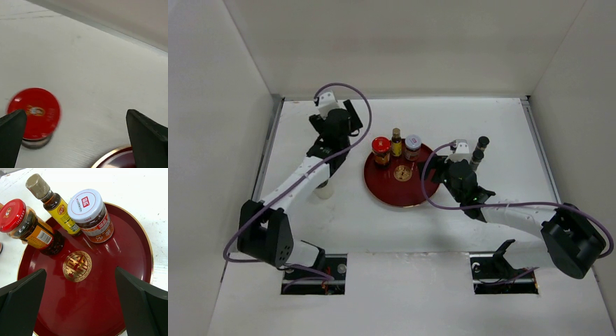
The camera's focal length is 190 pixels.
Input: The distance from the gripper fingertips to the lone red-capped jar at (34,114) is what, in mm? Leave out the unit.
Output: 101
